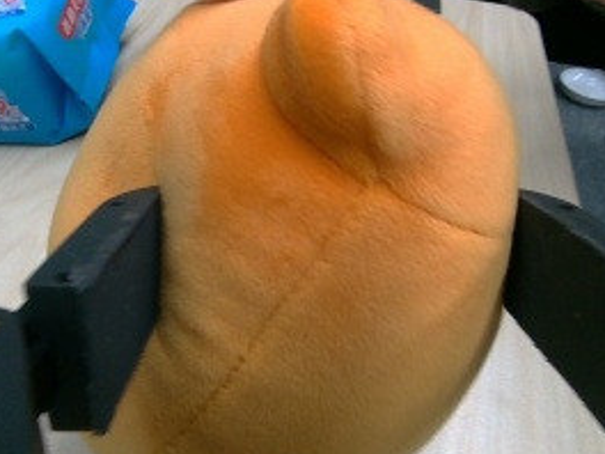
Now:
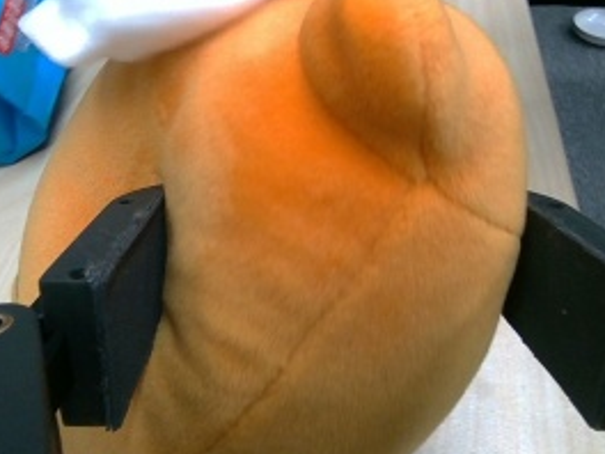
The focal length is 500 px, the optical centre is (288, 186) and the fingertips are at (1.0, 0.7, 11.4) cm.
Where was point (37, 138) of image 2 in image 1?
[82, 123]
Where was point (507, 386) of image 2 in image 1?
[527, 401]
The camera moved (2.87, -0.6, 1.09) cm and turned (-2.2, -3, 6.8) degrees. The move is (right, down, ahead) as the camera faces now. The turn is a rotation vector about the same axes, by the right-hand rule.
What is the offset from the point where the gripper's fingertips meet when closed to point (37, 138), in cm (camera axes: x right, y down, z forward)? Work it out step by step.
Match in image 1: (82, 123)
Lens distortion: small
Corrected for the turn = (82, 123) rotated by (2.2, 3, -6.8) degrees = (104, 128)
Shift in x = 104 − 37 = 67 px
Pixels from centre = 104 − 288 = -184 px
Depth = (focal length × move right − pixels from centre × move ahead) / shift = (500 × 2.87 − (-184) × 1.09) / 67 = (1435 − (-200.56)) / 67 = 1635.56 / 67 = 24.4 cm
Right of the camera = (x − centre x) × depth / focal length = (37 − 288) × 24.4 / 500 = -12.2 cm
Down from the camera = (y − centre y) × depth / focal length = (138 − 186) × 24.4 / 500 = -2.3 cm
From the fingertips = (right, down, depth) − fingertips = (-12.2, -2.3, 24.4) − (1.0, 0.7, 11.4) = (-13.2, -3.0, 13.0) cm
Between the fingers? no
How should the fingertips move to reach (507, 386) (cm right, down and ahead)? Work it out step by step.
Match in image 1: (527, 401)
Lens distortion: small
Corrected for the turn = (527, 401) rotated by (2.2, 3, -6.8) degrees = (579, 353)
Shift in x = 579 − 507 = 72 px
Pixels from centre = 579 − 288 = 291 px
Depth = (focal length × move right − pixels from centre × move ahead) / shift = (500 × 2.87 − 291 × 1.09) / 72 = (1435 − 317.19) / 72 = 1117.81 / 72 = 15.5 cm
Right of the camera = (x − centre x) × depth / focal length = (507 − 288) × 15.5 / 500 = 6.8 cm
Down from the camera = (y − centre y) × depth / focal length = (386 − 186) × 15.5 / 500 = 6.2 cm
From the fingertips = (right, down, depth) − fingertips = (6.8, 6.2, 15.5) − (1.0, 0.7, 11.4) = (5.8, 5.5, 4.1) cm
Between the fingers? no
